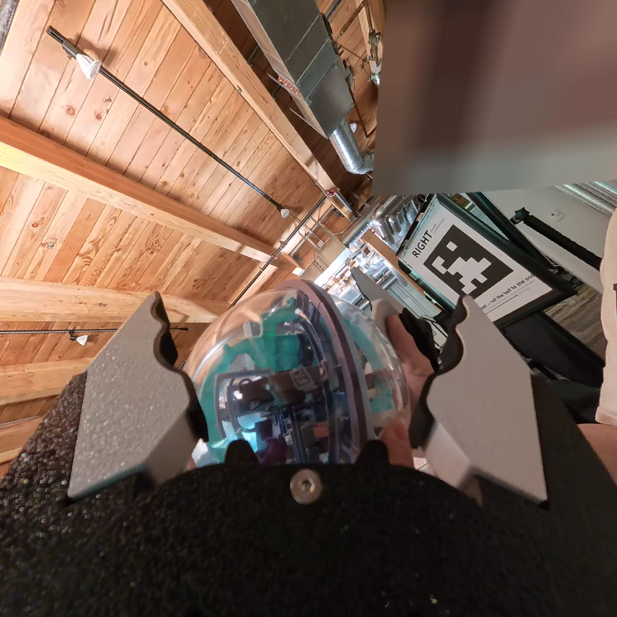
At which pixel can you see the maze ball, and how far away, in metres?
(293, 377), 0.132 metres

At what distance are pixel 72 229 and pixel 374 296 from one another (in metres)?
2.93

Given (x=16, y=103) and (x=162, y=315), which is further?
(x=16, y=103)

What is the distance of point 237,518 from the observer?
4.6cm

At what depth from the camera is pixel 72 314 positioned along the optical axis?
236.3 centimetres

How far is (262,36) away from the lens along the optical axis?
142.6cm

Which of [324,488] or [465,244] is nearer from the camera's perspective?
[324,488]

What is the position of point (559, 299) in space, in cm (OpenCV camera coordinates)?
(46.1, -1.6, 47.5)

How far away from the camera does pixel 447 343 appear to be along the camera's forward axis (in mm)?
96

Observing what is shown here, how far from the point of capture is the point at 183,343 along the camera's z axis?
15.104ft

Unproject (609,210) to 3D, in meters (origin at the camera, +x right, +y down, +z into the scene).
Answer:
(3.174, -1.031, 2.727)

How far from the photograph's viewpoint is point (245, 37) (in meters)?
1.96

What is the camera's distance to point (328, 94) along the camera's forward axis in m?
1.83

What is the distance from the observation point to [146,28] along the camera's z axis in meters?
1.62

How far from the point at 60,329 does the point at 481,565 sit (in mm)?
3920

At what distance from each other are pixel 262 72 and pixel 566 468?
2.95 metres

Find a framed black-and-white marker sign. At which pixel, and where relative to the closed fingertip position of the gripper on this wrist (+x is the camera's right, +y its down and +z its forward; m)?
(467, 267), offset (0.364, -0.080, 0.439)

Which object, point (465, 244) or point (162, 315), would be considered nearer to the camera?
point (162, 315)

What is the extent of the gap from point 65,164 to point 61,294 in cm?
132.6
